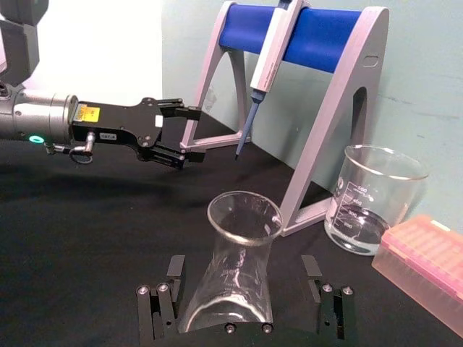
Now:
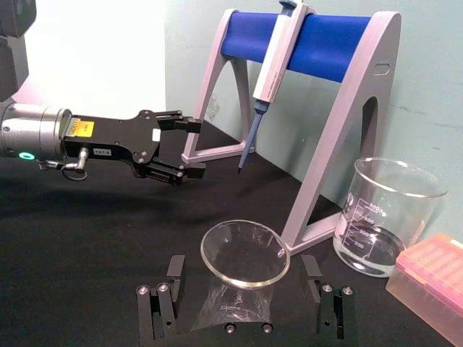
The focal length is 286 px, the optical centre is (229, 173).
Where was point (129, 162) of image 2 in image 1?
[134, 146]
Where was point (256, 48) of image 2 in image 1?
[253, 40]
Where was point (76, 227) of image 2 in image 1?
[81, 209]
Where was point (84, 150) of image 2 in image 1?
[91, 134]
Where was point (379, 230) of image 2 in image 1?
[367, 213]
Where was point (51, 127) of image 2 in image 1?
[60, 112]
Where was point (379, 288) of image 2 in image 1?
[365, 265]
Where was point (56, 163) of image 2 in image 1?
[63, 148]
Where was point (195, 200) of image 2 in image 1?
[194, 186]
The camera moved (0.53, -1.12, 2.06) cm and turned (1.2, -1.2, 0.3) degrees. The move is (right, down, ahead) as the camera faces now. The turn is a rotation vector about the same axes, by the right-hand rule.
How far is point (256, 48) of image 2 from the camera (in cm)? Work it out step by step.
Same point in image 1: (253, 40)
Lens distortion: small
With the camera's turn undone = (253, 40) rotated by (-1.2, 1.2, -0.3) degrees = (258, 47)
Parallax in x = 258 - 256 = 2 px, too small to triangulate
Estimated depth ≈ 41.4 cm
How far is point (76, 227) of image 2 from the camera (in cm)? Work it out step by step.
Same point in image 1: (81, 209)
Lens distortion: small
With the camera's turn undone = (81, 209) rotated by (-1.2, 1.2, -0.3) degrees = (88, 215)
Parallax in x = 88 - 76 = 12 px
Pixels from centre = 88 - 229 = -141 px
Depth = (focal length * move right - pixels from centre * move ahead) / parallax = (286 * 0.53 - (-141) * 2.06) / 12 = (151.58 - (-290.46)) / 12 = 442.04 / 12 = 36.8 cm
